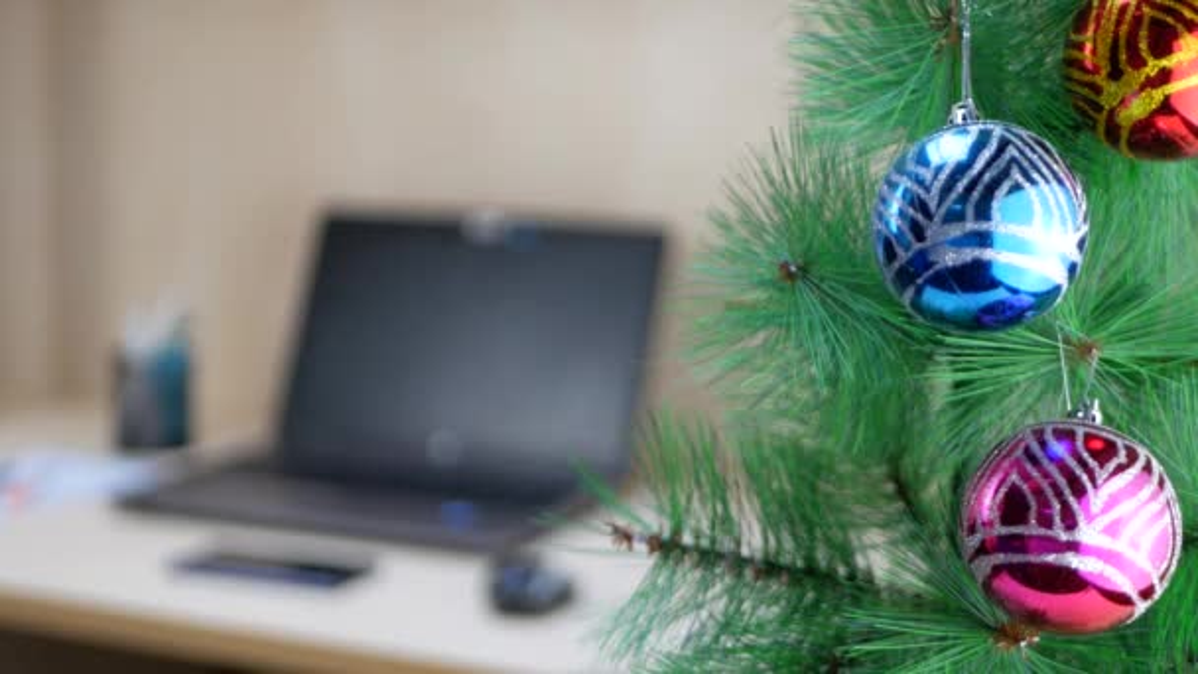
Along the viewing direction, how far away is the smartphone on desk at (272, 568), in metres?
Roughly 1.362 metres.
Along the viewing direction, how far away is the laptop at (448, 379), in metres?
Roughly 1.710 metres.
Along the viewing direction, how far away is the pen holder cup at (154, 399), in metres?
Roughly 1.724 metres.
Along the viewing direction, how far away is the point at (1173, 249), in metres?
Roughly 0.856 metres.
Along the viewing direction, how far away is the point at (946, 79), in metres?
Roughly 0.834 metres.
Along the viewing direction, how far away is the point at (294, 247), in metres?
Roughly 1.934 metres.
